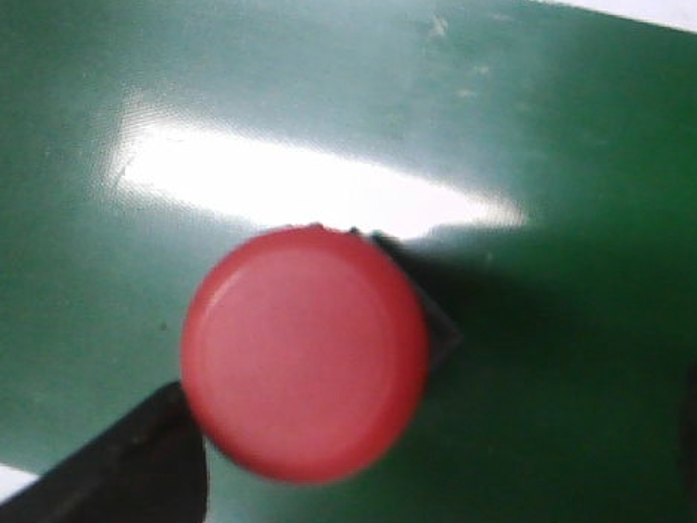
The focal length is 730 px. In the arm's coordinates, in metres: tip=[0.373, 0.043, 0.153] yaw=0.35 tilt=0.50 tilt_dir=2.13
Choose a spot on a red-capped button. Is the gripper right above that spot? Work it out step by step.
Red-capped button: at (307, 330)
Spot straight below the gripper: (474, 395)
Error right in the picture ≈ -0.016 m
Error up in the picture ≈ 0.017 m
Picture right, in the arm's axes = (cos(yaw), sin(yaw)) = (cos(0.35), sin(0.35)) = (0.939, 0.343)
Picture up, in the arm's axes = (-sin(yaw), cos(yaw)) = (-0.343, 0.939)
Move = error right × picture right + error up × picture up = -0.016 × (0.939, 0.343) + 0.017 × (-0.343, 0.939) = (-0.021, 0.010) m
Goal = tip + move = (0.373, 0.043) + (-0.021, 0.010) = (0.352, 0.053) m
Distance to move = √((-0.021)² + 0.010²) = 0.023 m
Lined up (within 0.02 m)? 0.023 ≥ 0.02, so no
